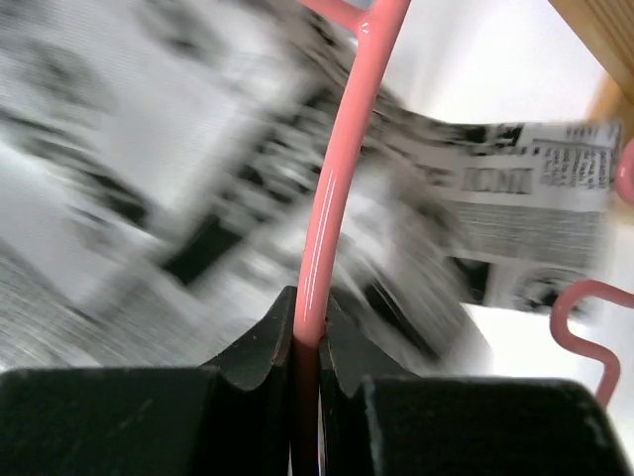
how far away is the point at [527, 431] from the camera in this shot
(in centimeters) 3.2cm
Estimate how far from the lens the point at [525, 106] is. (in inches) 17.3in
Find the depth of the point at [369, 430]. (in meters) 0.032m
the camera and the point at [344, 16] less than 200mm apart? Yes
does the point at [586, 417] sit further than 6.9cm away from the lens No
